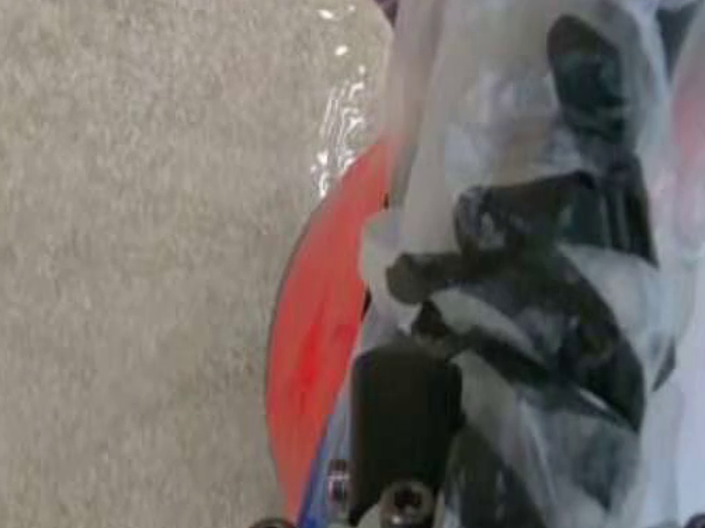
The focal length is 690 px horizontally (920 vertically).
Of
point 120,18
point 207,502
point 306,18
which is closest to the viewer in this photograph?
point 207,502

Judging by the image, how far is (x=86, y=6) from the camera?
410 mm

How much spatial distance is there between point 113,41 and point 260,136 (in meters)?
0.093

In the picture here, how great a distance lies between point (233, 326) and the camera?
398 millimetres

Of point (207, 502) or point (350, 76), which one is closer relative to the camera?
point (207, 502)

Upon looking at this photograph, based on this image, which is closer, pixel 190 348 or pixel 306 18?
pixel 190 348

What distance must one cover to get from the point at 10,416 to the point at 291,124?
0.661 ft

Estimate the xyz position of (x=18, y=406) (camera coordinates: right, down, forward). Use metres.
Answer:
(-0.171, 0.055, 0.356)

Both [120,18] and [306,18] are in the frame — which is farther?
[306,18]

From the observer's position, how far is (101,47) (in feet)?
1.338

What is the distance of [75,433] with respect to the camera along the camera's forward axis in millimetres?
361

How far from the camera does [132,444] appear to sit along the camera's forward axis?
1.209ft

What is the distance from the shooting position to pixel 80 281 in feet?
1.238

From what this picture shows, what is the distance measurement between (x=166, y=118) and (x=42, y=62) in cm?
6.9

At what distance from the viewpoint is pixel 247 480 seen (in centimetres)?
38.3

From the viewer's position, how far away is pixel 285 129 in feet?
1.420

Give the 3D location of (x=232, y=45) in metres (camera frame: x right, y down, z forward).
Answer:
(-0.073, -0.100, 0.433)

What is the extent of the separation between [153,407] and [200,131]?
126mm

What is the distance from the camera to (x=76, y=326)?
1.221 ft

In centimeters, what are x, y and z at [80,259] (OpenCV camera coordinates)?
(-14.7, -0.1, 38.0)

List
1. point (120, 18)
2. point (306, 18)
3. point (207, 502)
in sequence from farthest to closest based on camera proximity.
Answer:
point (306, 18), point (120, 18), point (207, 502)

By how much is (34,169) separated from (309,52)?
0.171 m

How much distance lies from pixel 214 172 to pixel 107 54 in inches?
3.07
